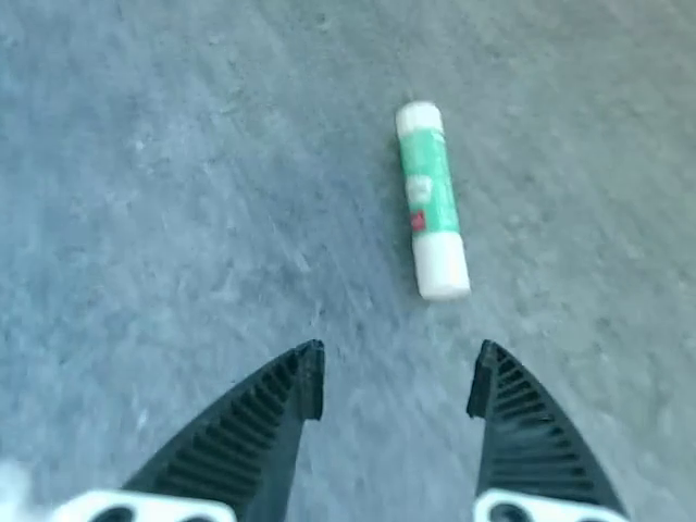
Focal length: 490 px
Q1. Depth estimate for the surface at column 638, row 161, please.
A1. Approximately 23.4 cm.

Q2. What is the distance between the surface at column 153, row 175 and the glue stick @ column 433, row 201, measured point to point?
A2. Approximately 12.4 cm.

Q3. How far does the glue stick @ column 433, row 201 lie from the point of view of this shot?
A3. Approximately 20.2 cm.

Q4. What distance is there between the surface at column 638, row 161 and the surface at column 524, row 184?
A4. Approximately 5.8 cm.

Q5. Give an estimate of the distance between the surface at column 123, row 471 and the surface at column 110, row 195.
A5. Approximately 11.4 cm.

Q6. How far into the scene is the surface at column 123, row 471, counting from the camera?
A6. Approximately 18.0 cm.

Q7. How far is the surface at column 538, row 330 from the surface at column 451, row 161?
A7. Approximately 8.5 cm.

